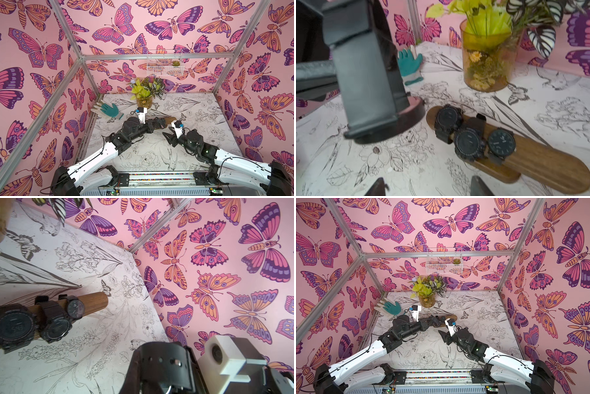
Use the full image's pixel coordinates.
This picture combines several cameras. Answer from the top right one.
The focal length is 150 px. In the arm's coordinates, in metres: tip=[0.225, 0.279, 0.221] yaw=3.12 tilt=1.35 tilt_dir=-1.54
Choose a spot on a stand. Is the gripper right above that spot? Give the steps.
Stand: at (541, 161)
Where the gripper would land: (428, 185)
Offset right in the picture ~ 0.140 m
Offset up in the picture ~ 0.074 m
Picture right, in the arm's axes = (cos(yaw), sin(yaw)) = (cos(3.12), sin(3.12)) = (-1.000, 0.022)
Picture up, in the arm's axes = (-sin(yaw), cos(yaw)) = (-0.022, -1.000)
Move = offset right * picture right + offset up * picture up = 0.140 * (-1.000, 0.022) + 0.074 * (-0.022, -1.000) = (-0.142, -0.071) m
Goal = tip + move = (0.225, 0.279) + (-0.142, -0.071) = (0.083, 0.208) m
Distance to move = sqrt((-0.142)**2 + (-0.071)**2) = 0.159 m
Lined up (within 0.02 m)? 0.159 >= 0.02, so no
